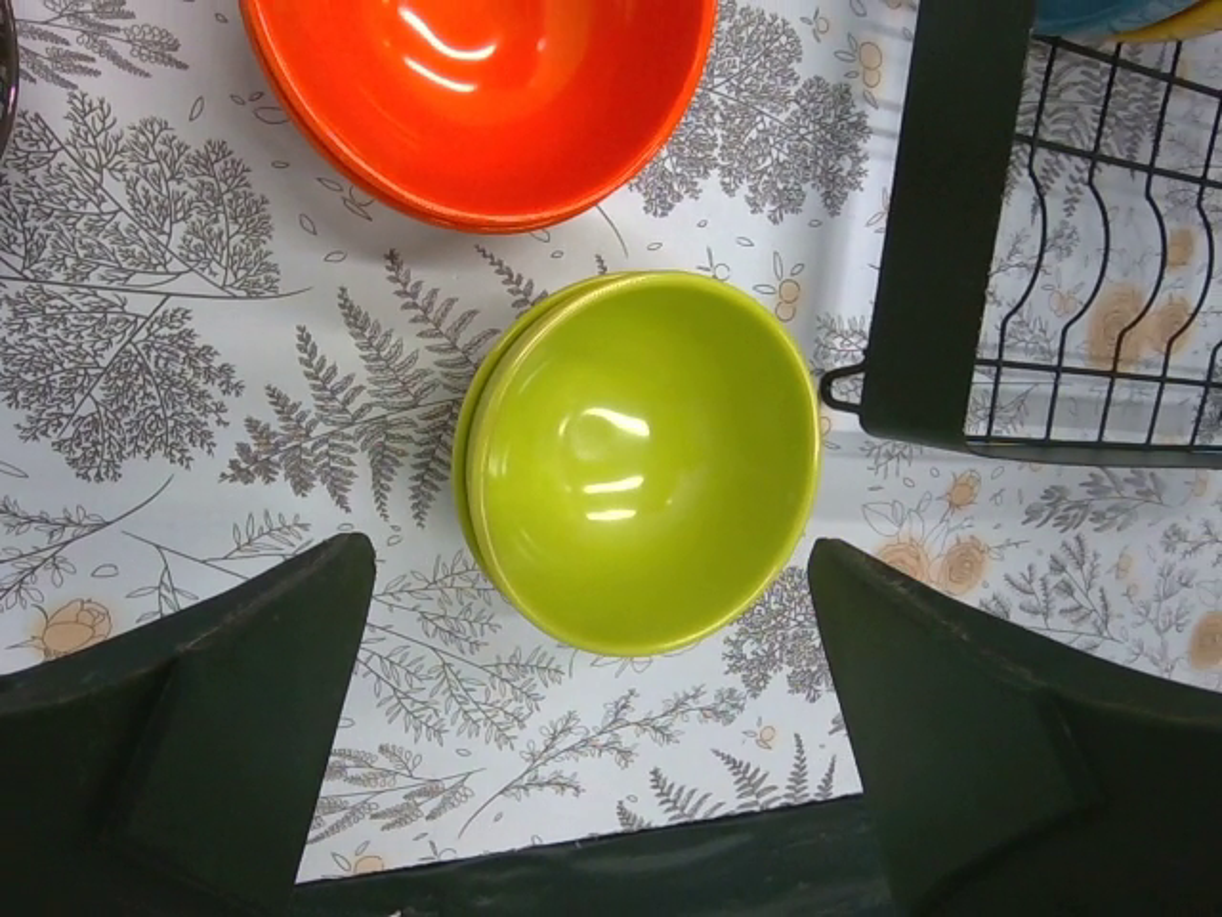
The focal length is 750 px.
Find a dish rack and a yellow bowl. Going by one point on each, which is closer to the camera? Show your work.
Dish rack: at (1045, 325), depth ≈ 34.8 cm
Yellow bowl: at (642, 453), depth ≈ 25.2 cm
Compare the depths: 25.2 < 34.8
Closer: yellow bowl
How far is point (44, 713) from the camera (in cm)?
6.5
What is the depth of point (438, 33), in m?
0.199
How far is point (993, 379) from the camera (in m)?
0.343
